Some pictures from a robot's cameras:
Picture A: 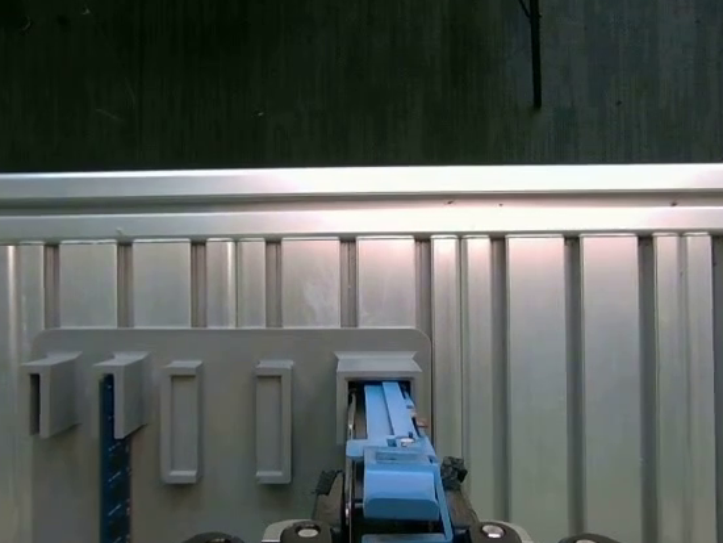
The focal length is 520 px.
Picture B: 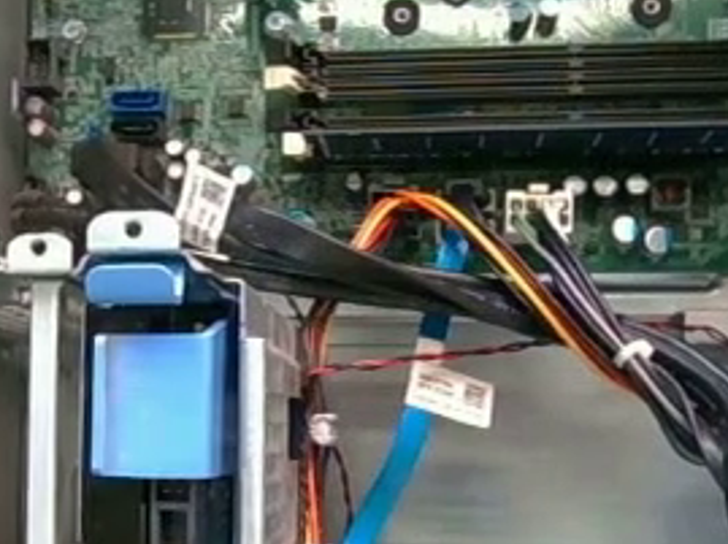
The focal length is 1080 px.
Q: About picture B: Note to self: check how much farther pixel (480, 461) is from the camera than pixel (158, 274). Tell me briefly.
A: It's 15.3 cm farther away.
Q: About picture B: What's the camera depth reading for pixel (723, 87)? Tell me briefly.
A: Close to 33.0 cm.
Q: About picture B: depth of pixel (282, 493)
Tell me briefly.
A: Pixel (282, 493) sits about 23.3 cm away.
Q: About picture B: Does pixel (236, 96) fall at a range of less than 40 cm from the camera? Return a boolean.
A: true
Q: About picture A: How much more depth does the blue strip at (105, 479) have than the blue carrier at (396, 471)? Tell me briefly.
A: Something like 11.7 cm.
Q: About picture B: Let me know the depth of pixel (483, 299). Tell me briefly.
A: About 27.6 cm.
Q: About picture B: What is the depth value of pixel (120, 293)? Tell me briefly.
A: It's 19.0 cm away.
